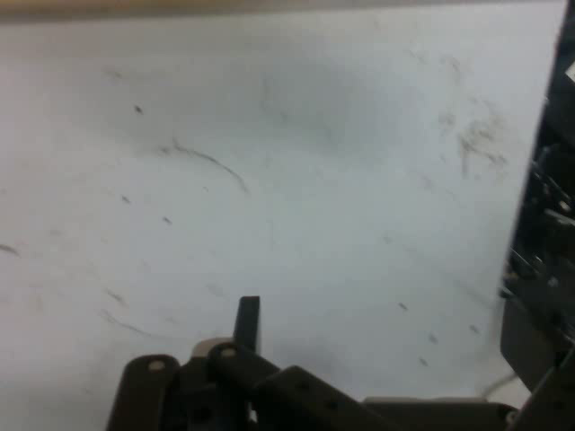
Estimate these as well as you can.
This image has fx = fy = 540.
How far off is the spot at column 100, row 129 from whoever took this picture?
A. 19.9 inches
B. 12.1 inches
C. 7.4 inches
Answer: B. 12.1 inches
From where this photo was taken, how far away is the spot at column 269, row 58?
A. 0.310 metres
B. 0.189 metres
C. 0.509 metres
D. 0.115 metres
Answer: A. 0.310 metres
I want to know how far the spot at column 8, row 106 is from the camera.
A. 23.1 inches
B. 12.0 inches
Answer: B. 12.0 inches
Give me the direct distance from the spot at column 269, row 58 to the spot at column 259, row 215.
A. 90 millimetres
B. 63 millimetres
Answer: A. 90 millimetres
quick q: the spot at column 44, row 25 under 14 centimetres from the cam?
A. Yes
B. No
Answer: B. No
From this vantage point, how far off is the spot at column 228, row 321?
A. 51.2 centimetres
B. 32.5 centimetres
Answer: B. 32.5 centimetres
